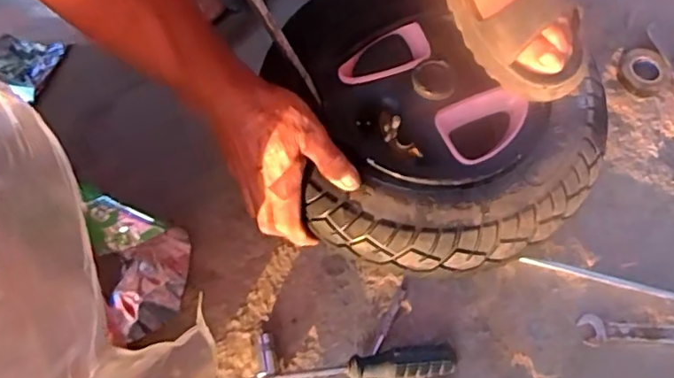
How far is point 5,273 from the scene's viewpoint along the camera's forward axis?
241 mm

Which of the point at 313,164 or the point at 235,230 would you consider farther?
the point at 235,230

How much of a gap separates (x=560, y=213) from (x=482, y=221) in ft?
0.25

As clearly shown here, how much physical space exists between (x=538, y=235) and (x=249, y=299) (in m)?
0.28

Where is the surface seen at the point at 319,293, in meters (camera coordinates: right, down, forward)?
(-0.015, 0.099, 0.570)

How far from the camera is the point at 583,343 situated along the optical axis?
0.54 meters

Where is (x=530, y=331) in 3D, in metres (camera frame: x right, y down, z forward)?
(0.184, 0.133, 0.547)

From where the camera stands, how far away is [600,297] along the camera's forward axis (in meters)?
0.56

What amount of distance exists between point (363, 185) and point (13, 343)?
31.0 centimetres

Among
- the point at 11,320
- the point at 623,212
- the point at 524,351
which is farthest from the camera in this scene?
the point at 623,212

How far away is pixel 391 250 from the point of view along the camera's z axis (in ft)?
1.64

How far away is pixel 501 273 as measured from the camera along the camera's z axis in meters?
0.56

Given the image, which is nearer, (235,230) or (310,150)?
(310,150)

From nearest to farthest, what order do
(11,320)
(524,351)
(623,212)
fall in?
1. (11,320)
2. (524,351)
3. (623,212)

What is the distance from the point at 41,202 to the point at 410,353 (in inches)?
14.64

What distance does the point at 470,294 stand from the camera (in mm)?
559

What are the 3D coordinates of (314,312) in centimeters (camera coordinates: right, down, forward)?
(-1.9, 11.5, 56.3)

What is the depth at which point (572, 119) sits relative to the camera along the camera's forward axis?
1.776 ft

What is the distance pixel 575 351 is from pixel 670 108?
1.012 ft

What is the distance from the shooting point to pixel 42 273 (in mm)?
255

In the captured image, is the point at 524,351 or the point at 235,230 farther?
the point at 235,230

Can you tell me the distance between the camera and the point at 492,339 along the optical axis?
1.787ft

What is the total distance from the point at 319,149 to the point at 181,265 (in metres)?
0.19
